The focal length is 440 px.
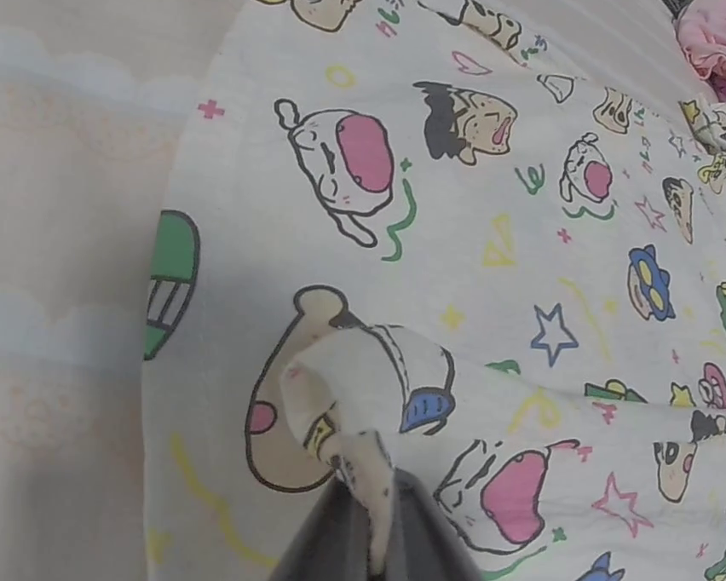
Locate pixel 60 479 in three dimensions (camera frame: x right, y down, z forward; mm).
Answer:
(-66, 43, 83)

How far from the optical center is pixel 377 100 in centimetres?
15.0

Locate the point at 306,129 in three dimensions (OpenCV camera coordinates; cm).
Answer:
(-1.8, -5.1, 13.4)

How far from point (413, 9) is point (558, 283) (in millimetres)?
140

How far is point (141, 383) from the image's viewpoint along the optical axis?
0.097 m

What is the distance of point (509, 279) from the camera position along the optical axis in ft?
0.511

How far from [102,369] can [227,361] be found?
2.9 cm

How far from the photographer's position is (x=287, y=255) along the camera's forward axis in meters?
0.120

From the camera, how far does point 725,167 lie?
0.975 ft

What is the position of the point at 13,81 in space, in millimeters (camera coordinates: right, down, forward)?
(-102, -58, 99)

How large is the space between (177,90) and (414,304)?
9.9 centimetres

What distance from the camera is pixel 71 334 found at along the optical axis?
9.3 centimetres

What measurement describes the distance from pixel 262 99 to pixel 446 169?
71 mm

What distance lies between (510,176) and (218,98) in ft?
0.390

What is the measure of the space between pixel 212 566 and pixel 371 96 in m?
0.151

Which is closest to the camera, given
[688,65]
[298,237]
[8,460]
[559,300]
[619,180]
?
[8,460]

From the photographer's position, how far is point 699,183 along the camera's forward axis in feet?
0.915

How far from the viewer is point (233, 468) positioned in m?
0.096

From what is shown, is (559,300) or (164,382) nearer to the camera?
(164,382)

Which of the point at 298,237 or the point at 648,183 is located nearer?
the point at 298,237

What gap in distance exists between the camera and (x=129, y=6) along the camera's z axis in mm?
123

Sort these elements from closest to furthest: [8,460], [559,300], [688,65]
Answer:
[8,460], [559,300], [688,65]

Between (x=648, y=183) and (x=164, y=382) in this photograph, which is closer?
(x=164, y=382)
